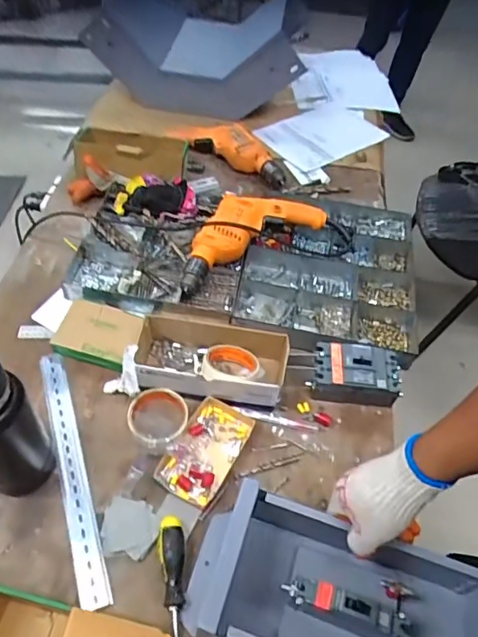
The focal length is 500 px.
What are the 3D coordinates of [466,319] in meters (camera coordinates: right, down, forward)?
(0.831, 0.004, 1.828)

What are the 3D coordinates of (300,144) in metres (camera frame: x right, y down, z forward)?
(0.153, -0.434, 1.231)

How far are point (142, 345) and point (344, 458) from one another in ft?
1.139

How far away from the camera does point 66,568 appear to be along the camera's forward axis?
24.53 inches

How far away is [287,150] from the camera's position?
122.2 cm

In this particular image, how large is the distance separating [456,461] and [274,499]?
8.58 inches

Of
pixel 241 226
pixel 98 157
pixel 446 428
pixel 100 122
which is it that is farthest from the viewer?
pixel 100 122

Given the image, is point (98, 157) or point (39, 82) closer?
point (98, 157)

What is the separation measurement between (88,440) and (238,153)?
2.278ft

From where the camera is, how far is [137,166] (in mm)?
1034

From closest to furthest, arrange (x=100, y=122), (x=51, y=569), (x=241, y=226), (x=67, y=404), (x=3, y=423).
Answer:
(x=3, y=423), (x=51, y=569), (x=67, y=404), (x=241, y=226), (x=100, y=122)

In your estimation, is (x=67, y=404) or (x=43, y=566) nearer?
(x=43, y=566)

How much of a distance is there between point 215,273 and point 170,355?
18.8cm

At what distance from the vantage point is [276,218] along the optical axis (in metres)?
0.931

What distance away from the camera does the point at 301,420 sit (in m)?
0.767

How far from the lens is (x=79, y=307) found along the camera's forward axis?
0.826m

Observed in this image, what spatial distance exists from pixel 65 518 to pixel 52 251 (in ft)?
1.661

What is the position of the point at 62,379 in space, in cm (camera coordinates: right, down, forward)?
(-27.4, 9.4, 77.1)

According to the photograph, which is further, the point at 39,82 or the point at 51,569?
the point at 39,82

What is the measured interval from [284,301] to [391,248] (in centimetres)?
27.3

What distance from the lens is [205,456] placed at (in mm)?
710

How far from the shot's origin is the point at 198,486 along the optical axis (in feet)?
2.269

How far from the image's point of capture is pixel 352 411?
785 millimetres
